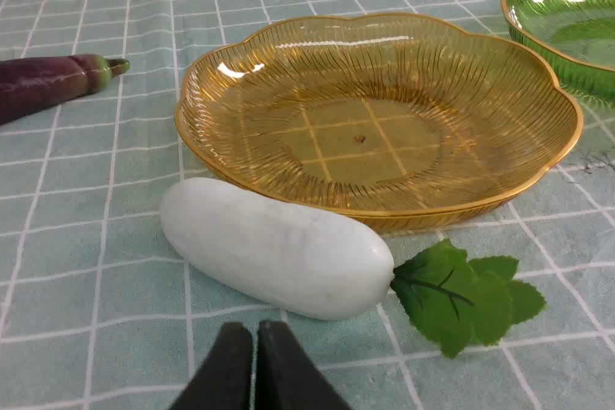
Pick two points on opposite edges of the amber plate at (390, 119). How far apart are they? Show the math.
Real size ≈ 24.0 cm
Opposite edges: (196, 60), (549, 168)
Size in pixels = sqrt((549 - 196)^2 + (168 - 60)^2) = 369 px
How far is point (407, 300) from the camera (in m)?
0.241
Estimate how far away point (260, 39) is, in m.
0.426
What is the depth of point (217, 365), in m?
0.095
